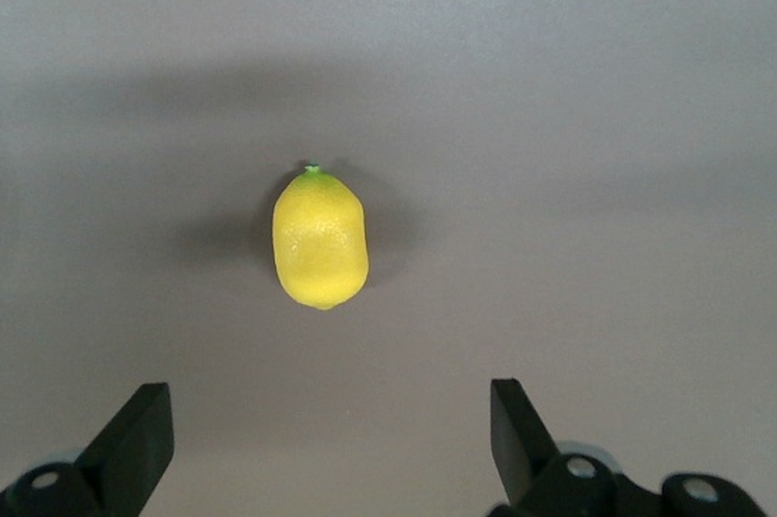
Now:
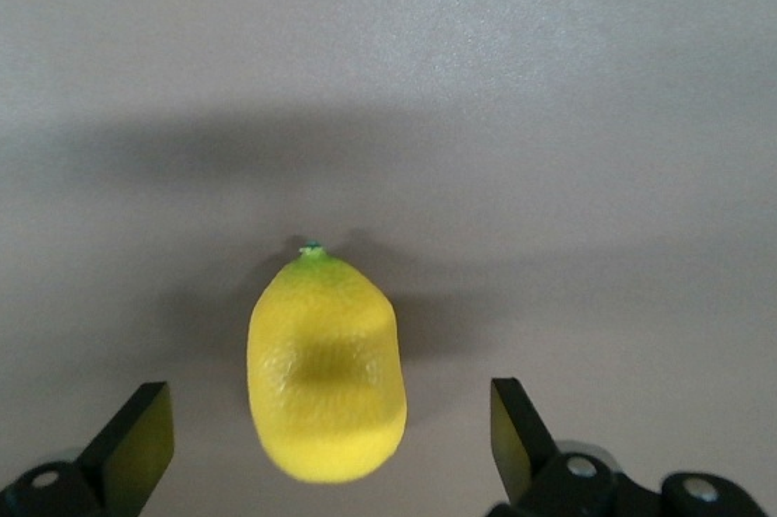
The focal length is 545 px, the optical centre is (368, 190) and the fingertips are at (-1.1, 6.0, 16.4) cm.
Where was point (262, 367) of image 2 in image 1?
[284, 234]
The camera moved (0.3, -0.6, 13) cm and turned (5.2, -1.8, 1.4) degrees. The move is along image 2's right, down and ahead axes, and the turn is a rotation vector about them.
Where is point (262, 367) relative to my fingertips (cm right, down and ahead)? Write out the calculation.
In image 1: (284, 234)
Lens distortion: small
Corrected for the turn = (284, 234) rotated by (-5.2, 1.8, -1.4) degrees = (302, 286)
Parallax in y = 286 - 367 = -81 px
Pixels from centre = 286 - 190 = 96 px
Depth = (focal length × move down - pixels from centre × move ahead) / parallax = (545 × (-0.6) - 96 × 13) / (-81) = (-327 - 1248) / (-81) = -1575 / (-81) = 19.4 cm
Right of the camera = (x - centre x) × depth / focal length = (262 - 368) × 19.4 / 545 = -3.8 cm
Down from the camera = (y - centre y) × depth / focal length = (367 - 190) × 19.4 / 545 = 6.3 cm
Offset = (right, down, depth) - fingertips = (-3.8, 6.3, 19.4) - (-1.1, 6.0, 16.4) = (-2.7, 0.3, 3.0) cm
Between the fingers? no
